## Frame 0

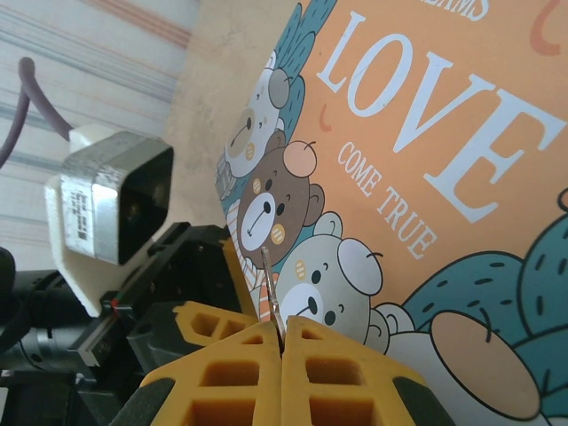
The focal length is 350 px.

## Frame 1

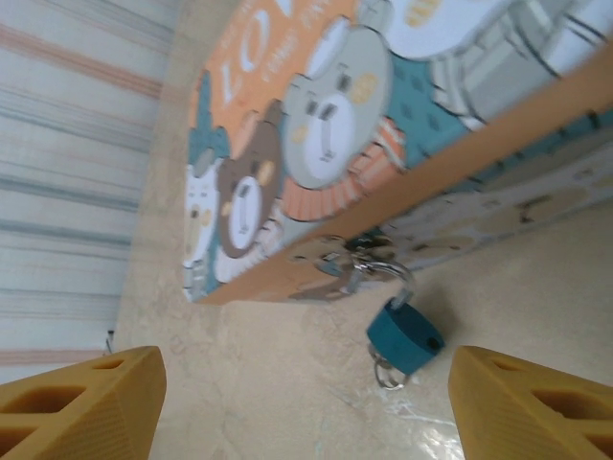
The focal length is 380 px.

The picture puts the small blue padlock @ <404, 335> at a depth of 13.2 cm.
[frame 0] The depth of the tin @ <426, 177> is 8.2 cm.
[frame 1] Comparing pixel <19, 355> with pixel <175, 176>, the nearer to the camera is pixel <175, 176>.
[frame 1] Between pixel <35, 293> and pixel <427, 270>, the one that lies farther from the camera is pixel <35, 293>.
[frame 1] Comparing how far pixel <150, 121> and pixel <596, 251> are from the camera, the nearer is pixel <596, 251>.
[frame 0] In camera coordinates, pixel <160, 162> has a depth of 14.1 cm.
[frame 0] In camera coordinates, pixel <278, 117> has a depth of 14.8 cm.
